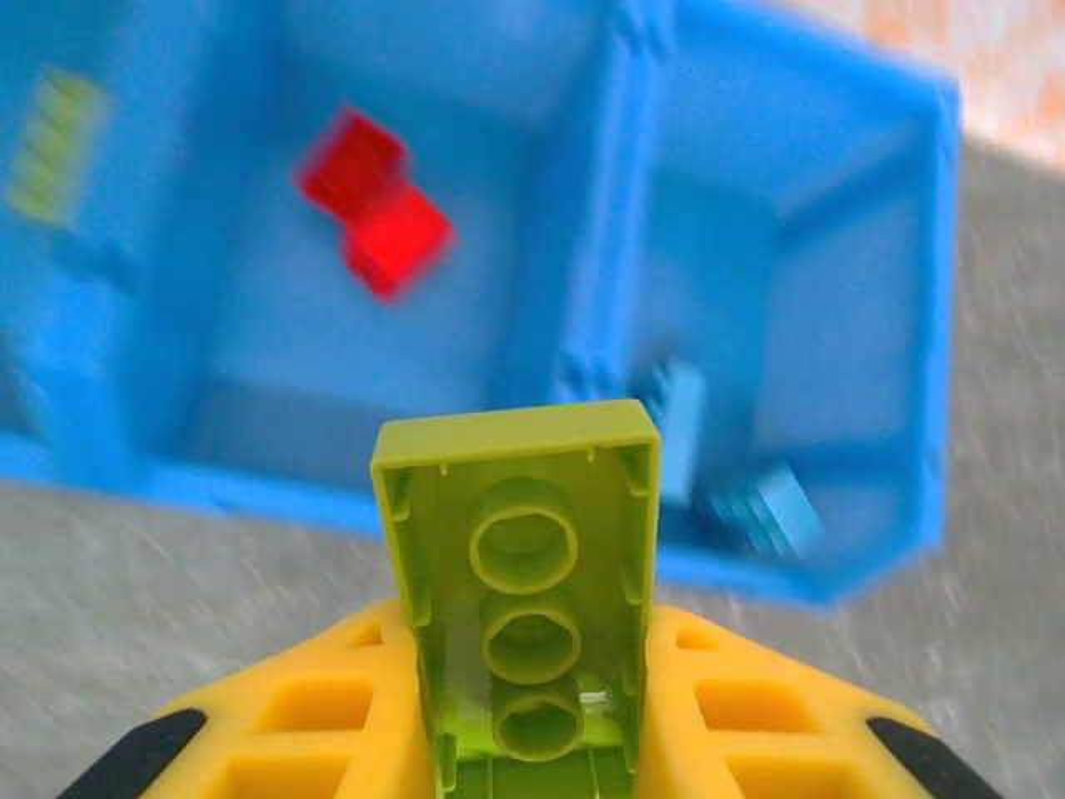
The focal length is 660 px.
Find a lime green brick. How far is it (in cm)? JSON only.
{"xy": [518, 501], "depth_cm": 7.9}
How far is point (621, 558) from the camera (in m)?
0.087
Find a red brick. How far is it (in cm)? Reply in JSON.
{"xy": [371, 198], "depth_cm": 29.7}
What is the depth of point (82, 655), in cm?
26.4
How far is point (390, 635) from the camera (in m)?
0.082
